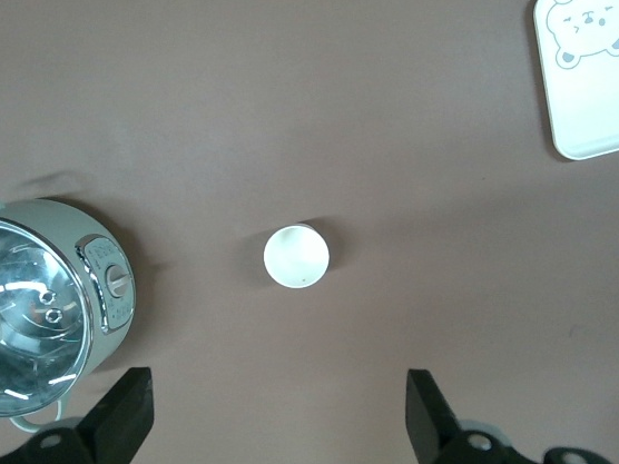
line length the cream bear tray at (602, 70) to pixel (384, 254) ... 36.3 cm
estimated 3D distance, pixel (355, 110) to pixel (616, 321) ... 47.0 cm
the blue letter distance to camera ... Not found
